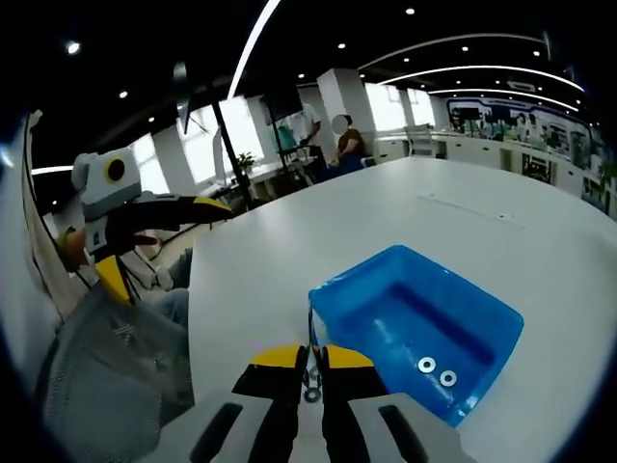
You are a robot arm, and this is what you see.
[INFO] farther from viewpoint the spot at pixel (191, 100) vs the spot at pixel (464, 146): the spot at pixel (464, 146)
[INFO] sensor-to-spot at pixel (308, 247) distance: 37 cm
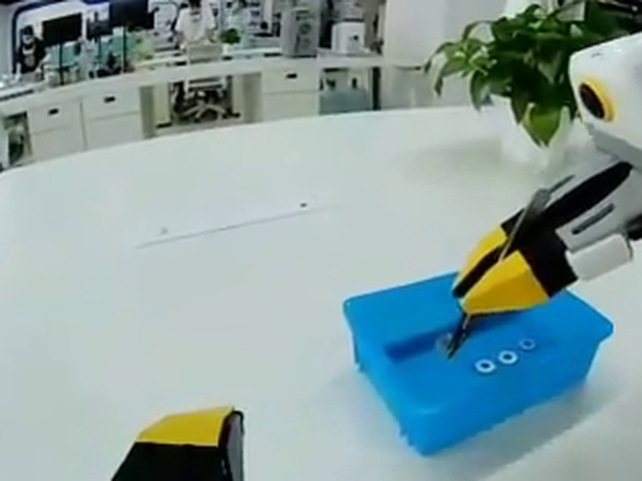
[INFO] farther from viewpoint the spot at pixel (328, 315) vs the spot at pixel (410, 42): the spot at pixel (410, 42)
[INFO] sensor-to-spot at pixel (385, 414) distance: 28 cm
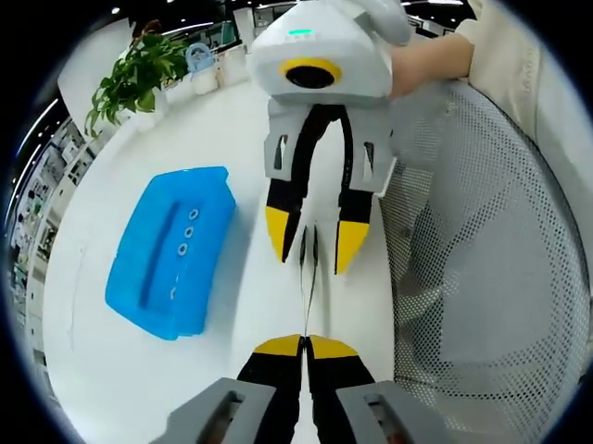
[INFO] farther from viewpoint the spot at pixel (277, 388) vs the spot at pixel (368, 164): the spot at pixel (368, 164)
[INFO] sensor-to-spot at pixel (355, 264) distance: 18 cm
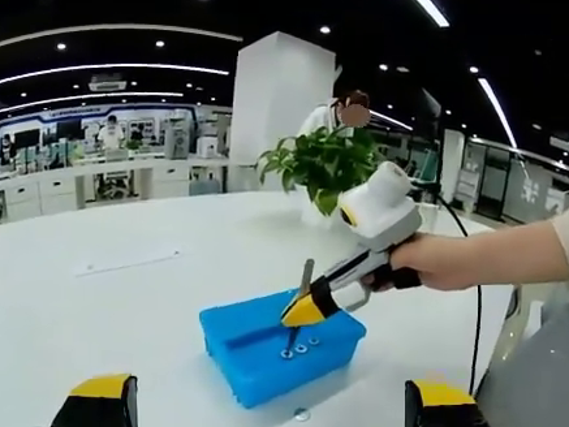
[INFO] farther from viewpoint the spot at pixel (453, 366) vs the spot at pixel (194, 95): the spot at pixel (194, 95)
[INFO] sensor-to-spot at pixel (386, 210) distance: 25 cm
